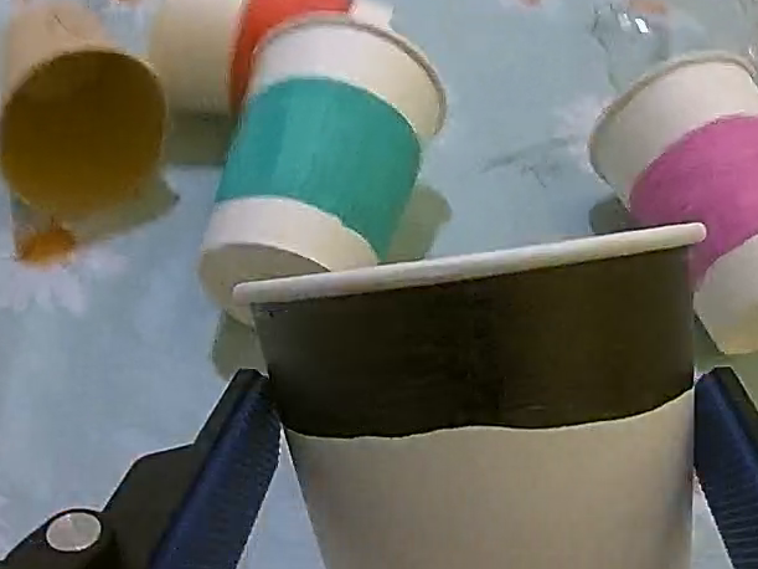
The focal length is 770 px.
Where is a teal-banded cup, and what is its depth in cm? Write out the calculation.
Location: (345, 106)
Edge pixels: (230, 149), (406, 201)
Apparent size = √((406 - 230)² + (201 - 149)²) = 184 px
Real size ≈ 5.8 cm
Distance = focal length · real size / apparent size = 770 · 5.8 / 184 = 24.3 cm
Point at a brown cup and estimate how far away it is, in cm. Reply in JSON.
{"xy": [83, 117], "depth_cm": 26.0}
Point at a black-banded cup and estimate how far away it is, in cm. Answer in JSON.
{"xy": [489, 420], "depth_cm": 9.0}
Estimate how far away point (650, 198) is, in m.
0.260
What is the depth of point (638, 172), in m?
0.264
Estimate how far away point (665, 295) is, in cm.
9.8
